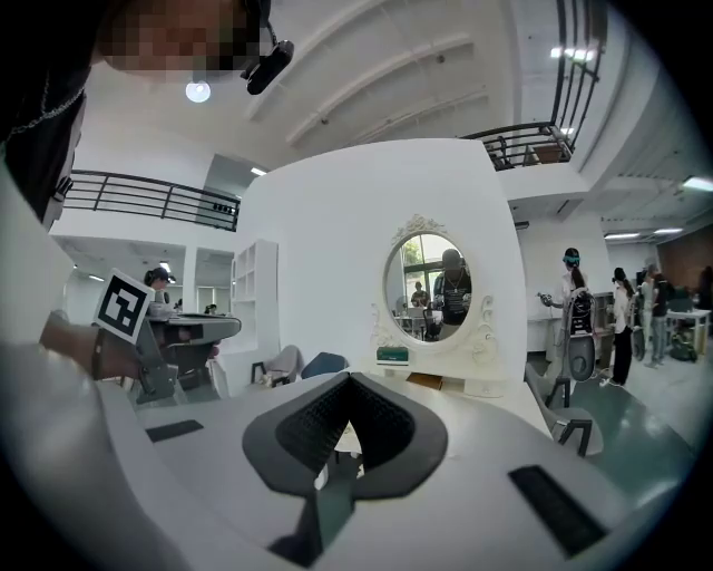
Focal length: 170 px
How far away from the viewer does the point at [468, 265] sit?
66.1 cm.
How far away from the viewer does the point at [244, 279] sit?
198.2 cm.
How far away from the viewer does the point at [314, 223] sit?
134.3 cm.
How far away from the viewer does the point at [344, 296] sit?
110.3 cm.
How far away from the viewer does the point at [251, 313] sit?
190.5 cm.
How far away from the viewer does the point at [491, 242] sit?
60.1 cm.
